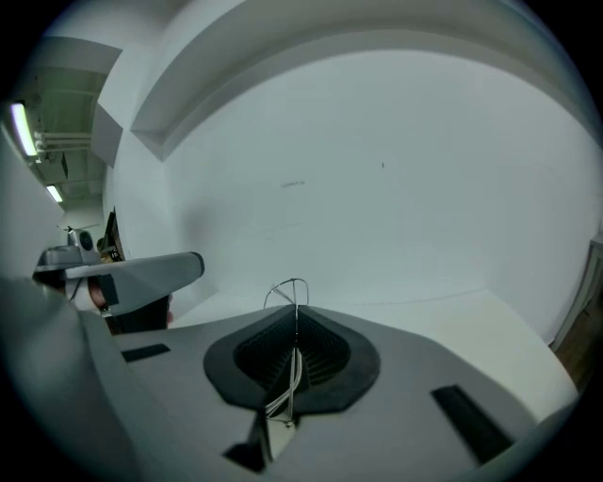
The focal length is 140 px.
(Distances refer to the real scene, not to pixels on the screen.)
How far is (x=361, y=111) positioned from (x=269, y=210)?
0.892 feet

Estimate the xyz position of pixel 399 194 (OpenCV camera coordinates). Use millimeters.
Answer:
(174, -77, 218)

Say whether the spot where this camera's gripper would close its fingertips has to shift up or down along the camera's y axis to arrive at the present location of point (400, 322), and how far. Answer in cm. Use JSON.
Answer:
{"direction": "down", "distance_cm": 13.3}

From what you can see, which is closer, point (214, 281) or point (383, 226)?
point (383, 226)

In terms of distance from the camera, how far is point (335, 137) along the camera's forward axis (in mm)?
229

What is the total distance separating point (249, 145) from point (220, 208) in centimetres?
17.9

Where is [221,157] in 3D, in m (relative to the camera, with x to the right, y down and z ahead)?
(-0.211, -0.211, 0.316)

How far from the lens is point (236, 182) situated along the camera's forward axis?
31.7cm

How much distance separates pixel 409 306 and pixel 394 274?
0.10 metres

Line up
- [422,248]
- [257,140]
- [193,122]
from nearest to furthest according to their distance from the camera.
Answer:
[422,248]
[257,140]
[193,122]

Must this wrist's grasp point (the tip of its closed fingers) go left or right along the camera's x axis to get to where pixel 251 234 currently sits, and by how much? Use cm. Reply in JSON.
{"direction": "left", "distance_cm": 11.9}

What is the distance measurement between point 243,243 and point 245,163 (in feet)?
0.65

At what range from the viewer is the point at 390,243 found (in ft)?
0.80

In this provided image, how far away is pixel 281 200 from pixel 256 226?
0.09 m

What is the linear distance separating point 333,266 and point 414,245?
0.17 meters

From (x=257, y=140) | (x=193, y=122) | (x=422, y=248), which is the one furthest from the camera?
(x=193, y=122)

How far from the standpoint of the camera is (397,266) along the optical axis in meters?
0.25

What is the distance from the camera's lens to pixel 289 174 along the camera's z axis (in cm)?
27.4

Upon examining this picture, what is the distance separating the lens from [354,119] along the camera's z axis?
0.685 ft

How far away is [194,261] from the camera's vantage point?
101 millimetres

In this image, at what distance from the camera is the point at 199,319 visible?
1.001ft

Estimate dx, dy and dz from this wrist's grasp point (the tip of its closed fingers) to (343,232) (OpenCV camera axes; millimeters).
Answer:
(86, -64, 161)

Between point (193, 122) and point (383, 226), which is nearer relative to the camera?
point (383, 226)

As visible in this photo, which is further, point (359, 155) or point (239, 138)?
point (239, 138)

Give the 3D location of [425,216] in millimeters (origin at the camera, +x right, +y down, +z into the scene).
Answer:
(224, -38, 211)

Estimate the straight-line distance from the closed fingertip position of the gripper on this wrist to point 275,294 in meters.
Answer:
0.28

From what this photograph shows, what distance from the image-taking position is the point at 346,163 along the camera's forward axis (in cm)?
23.6
